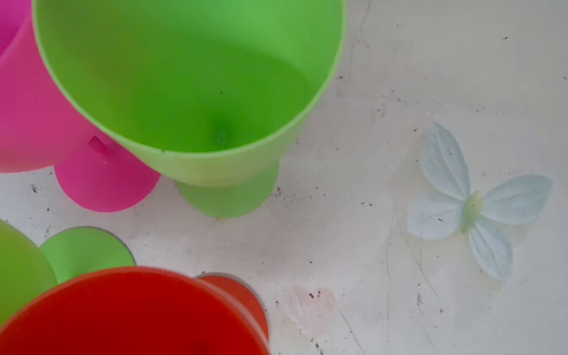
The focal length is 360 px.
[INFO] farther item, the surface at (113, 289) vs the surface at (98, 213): The surface at (98, 213).
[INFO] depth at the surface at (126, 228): 25 cm.
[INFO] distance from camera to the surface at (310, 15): 13 cm.
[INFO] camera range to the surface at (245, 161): 10 cm.
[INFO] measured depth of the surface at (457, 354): 25 cm.
